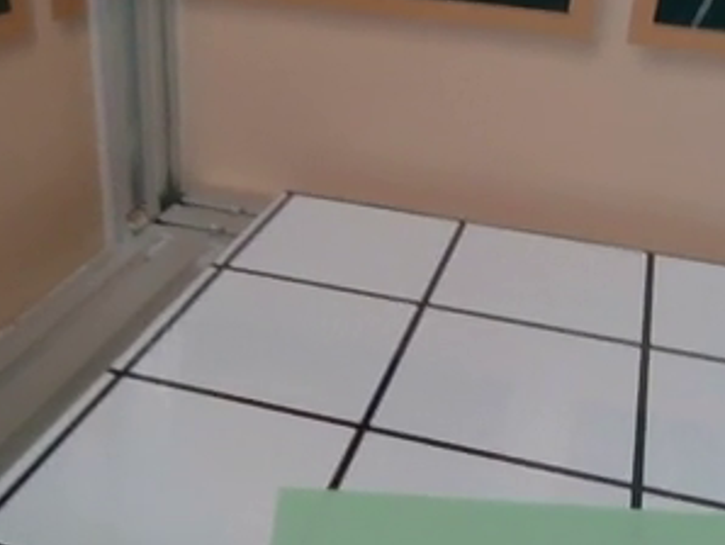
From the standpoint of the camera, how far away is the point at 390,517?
0.32 meters

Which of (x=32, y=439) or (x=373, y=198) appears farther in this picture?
(x=373, y=198)

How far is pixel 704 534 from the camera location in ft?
1.05

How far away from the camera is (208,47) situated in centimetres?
55.3

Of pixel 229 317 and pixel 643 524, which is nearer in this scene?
pixel 643 524

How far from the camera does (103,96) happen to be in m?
0.53

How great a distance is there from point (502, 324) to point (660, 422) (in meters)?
0.09

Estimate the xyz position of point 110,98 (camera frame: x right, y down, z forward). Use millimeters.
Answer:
(-140, -97, 535)

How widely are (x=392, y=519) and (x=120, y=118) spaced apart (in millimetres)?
319

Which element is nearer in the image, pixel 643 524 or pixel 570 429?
pixel 643 524

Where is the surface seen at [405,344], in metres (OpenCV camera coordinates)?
(0.018, 0.031, 0.418)

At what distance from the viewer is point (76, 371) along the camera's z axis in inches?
15.33

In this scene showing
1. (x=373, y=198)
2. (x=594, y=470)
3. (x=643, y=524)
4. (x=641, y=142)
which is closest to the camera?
(x=643, y=524)

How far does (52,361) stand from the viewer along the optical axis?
39.4cm

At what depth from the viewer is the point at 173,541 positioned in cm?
30.4

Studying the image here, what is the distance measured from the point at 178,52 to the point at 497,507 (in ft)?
1.13

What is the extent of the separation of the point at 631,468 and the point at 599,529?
0.04 metres

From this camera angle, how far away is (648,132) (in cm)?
50.2

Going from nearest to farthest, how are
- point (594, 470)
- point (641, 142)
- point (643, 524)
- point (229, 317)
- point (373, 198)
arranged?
1. point (643, 524)
2. point (594, 470)
3. point (229, 317)
4. point (641, 142)
5. point (373, 198)

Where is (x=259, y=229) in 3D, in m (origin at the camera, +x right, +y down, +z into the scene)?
(-0.055, -0.022, 0.512)

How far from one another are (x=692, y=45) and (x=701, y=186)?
0.242 feet

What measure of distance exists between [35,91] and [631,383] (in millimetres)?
319

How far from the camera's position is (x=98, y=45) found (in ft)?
1.70
